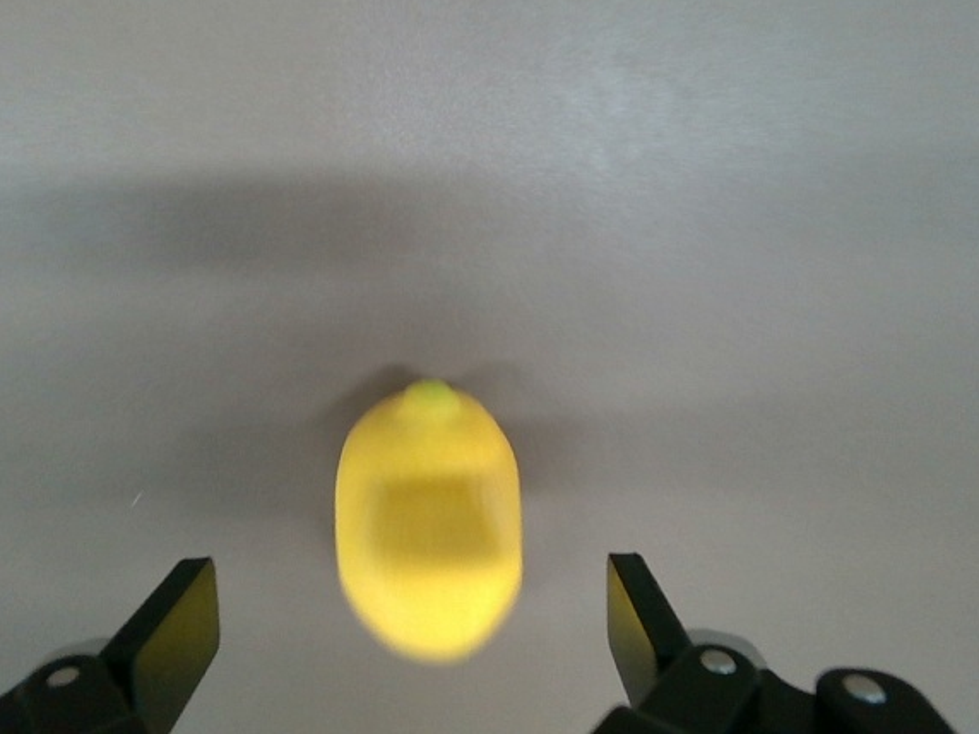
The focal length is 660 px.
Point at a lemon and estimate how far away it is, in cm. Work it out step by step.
Pixel: (427, 498)
Edges: (336, 520), (521, 520)
Span in the image = 521 - 336 = 185 px
Actual span ~ 5.7 cm
Distance = focal length * actual span / span in the image = 660 * 5.7 / 185 = 20.3 cm
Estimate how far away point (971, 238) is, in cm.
22.6
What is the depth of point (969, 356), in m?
0.24
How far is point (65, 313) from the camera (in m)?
0.23
